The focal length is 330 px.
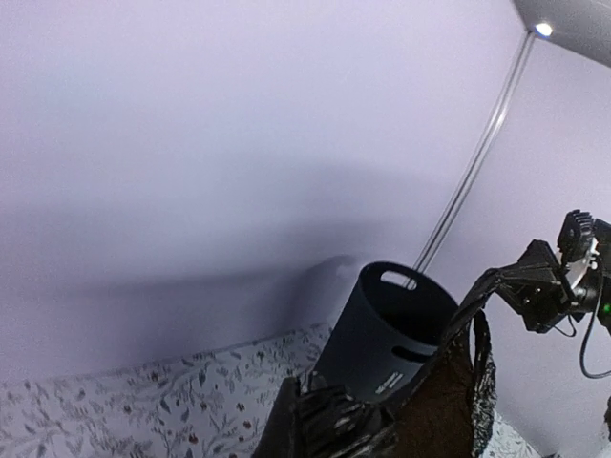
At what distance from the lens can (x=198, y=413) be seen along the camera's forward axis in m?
0.50

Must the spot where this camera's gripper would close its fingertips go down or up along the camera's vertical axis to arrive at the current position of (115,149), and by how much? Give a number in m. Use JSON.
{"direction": "up", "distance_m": 0.137}

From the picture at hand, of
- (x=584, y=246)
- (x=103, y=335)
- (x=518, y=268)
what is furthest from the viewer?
(x=103, y=335)

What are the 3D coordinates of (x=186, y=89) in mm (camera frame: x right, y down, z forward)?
(-131, -153, 330)

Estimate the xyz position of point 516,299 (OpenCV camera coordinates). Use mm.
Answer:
(246, 85, 312)

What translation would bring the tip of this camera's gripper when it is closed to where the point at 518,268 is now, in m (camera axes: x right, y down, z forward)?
(0.236, -0.004, 0.206)

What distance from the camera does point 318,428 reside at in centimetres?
6.5

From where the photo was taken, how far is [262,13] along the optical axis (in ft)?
1.05

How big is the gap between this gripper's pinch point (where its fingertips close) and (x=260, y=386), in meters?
0.59

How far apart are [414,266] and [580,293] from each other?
702mm

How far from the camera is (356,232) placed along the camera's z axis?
68.5 cm

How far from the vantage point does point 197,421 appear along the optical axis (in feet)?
1.60

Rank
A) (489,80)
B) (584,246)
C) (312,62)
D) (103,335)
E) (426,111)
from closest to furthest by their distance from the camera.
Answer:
(584,246), (312,62), (103,335), (426,111), (489,80)

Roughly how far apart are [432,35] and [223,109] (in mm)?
392

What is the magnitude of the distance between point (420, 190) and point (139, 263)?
0.62 m

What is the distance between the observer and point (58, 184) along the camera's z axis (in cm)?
29.8

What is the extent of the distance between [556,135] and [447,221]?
40.7 centimetres

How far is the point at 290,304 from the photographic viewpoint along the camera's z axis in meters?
0.71

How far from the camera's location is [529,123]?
693 millimetres

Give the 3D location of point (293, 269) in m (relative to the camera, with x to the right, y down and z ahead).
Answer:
(-0.018, 0.088, 0.635)

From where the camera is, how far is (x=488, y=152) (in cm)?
79.6

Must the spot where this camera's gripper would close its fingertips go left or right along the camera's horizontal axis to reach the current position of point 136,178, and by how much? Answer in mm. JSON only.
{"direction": "left", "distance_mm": 201}

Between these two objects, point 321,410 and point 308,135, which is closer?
point 321,410

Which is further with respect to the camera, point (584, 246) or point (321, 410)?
point (584, 246)

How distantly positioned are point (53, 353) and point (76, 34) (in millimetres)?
481

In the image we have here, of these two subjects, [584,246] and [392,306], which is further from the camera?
[392,306]

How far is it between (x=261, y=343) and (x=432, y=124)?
611 mm
